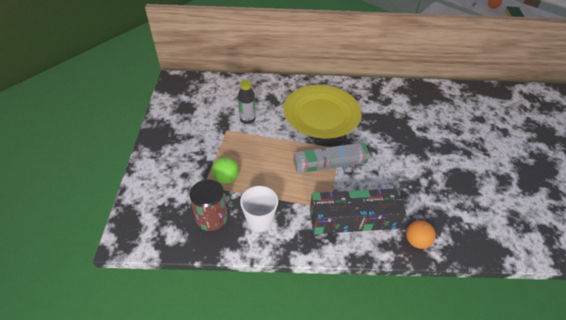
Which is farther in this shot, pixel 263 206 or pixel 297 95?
pixel 297 95

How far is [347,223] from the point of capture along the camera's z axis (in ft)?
2.89

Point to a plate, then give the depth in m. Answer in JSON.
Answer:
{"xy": [322, 111], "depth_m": 1.176}

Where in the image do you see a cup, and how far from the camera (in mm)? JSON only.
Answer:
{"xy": [259, 206], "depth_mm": 931}

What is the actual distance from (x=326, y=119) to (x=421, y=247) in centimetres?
46.4

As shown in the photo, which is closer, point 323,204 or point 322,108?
point 323,204

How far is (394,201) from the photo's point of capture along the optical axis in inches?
35.14

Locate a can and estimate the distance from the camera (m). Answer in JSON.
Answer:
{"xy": [209, 205], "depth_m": 0.825}

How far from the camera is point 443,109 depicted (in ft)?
3.95

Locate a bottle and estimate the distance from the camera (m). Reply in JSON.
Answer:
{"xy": [246, 103], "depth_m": 1.075}

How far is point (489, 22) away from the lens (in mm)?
1174

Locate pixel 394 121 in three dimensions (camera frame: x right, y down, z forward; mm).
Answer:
(335, -115, 1162)

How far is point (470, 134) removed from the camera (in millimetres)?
1137

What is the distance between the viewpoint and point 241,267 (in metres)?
0.86

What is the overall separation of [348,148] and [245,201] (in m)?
0.32

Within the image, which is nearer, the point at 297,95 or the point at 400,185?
the point at 400,185

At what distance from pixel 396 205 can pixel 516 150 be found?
1.565 feet

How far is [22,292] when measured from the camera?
1.72 metres

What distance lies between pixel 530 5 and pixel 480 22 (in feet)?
4.67

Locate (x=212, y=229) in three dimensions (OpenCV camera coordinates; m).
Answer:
(-0.163, 0.160, 0.896)

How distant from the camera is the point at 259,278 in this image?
1791 mm
